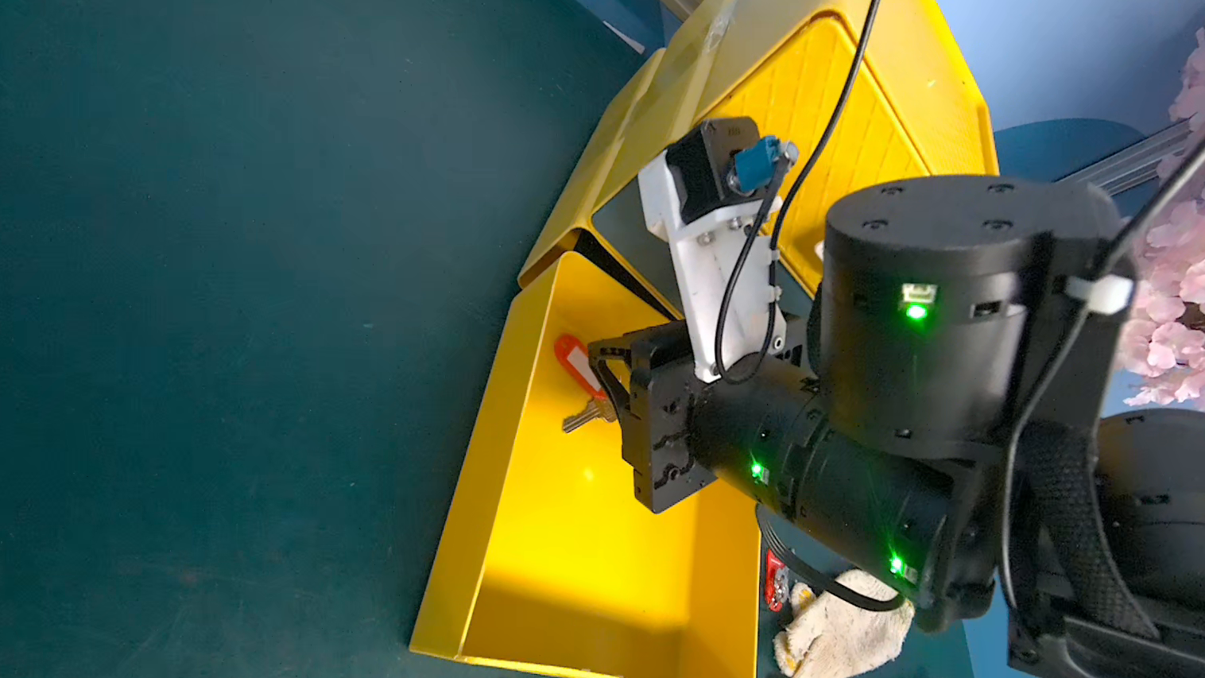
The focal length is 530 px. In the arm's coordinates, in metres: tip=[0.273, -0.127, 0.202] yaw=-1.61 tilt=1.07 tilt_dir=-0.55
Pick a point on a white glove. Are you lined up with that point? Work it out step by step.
White glove: pixel (838, 640)
Spot straight below the gripper: (342, 638)
Offset right in the picture ≈ 0.371 m
Offset up in the picture ≈ -0.010 m
Picture right, in the arm's axes = (cos(yaw), sin(yaw)) = (cos(-1.61), sin(-1.61)) = (-0.039, -0.999)
Picture up, in the arm's axes = (-sin(yaw), cos(yaw)) = (0.999, -0.039)
Move = offset right · picture right + offset up · picture up = 0.371 · (-0.039, -0.999) + (-0.010) · (0.999, -0.039) = (-0.024, -0.370) m
Goal = tip + move = (0.273, -0.127) + (-0.024, -0.370) = (0.249, -0.497) m
Distance to move = √((-0.024)² + (-0.370)²) = 0.371 m
Lined up (within 0.02 m)? 0.371 ≥ 0.02, so no
